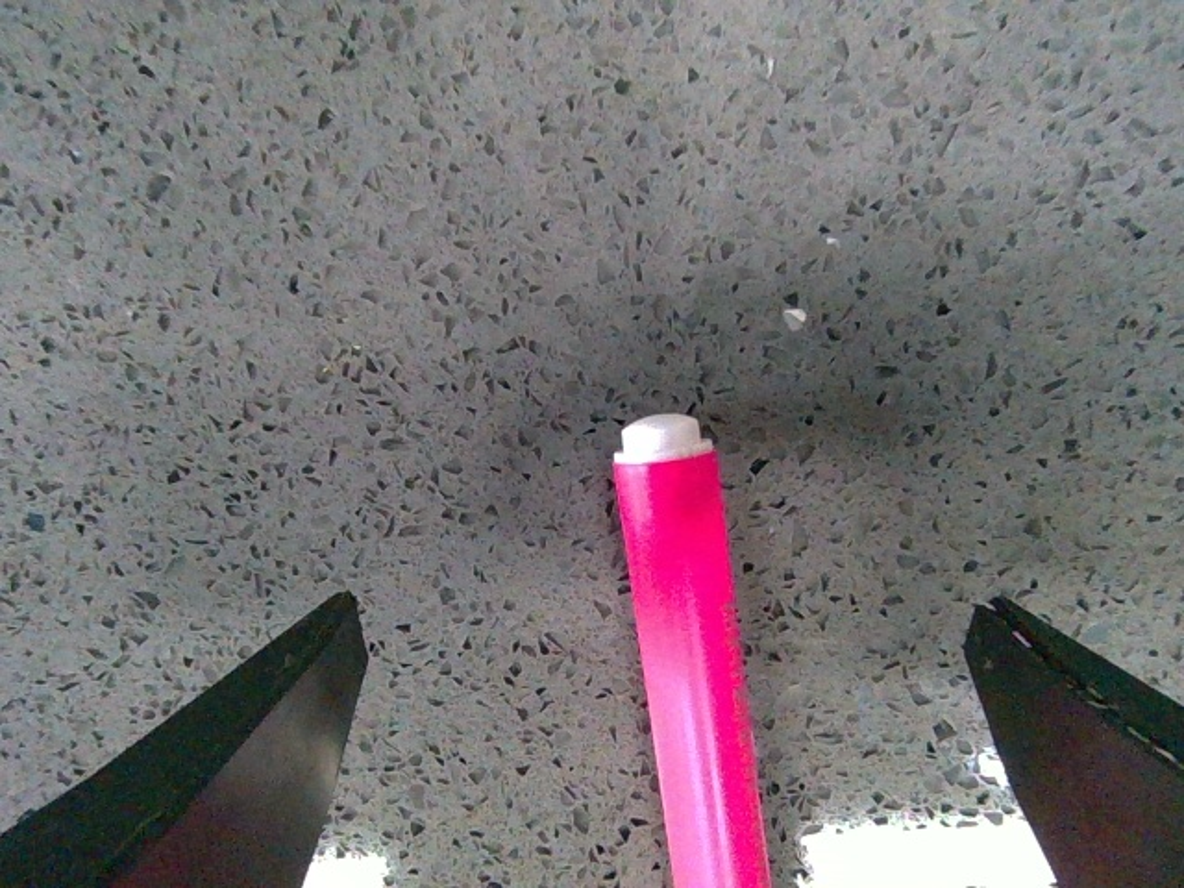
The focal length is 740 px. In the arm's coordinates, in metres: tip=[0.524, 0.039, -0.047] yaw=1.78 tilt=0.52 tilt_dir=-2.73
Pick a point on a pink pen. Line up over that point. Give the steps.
Pink pen: pixel (689, 648)
Spot straight below the gripper: (652, 606)
Error right in the image ≈ 0.006 m
Error up in the image ≈ -0.006 m
Image right, in the arm's axes = (cos(yaw), sin(yaw)) = (cos(1.78), sin(1.78)) = (-0.208, 0.978)
Image up, in the arm's axes = (-sin(yaw), cos(yaw)) = (-0.978, -0.208)
Move = error right × image right + error up × image up = 0.006 × (-0.208, 0.978) + (-0.006) × (-0.978, -0.208) = (0.005, 0.007) m
New position = tip + move = (0.524, 0.039) + (0.005, 0.007) = (0.529, 0.046) m
Length of the move = √(0.005² + 0.007²) = 0.009 m
Lined up already (within 0.02 m)? 0.009 < 0.02, so yes
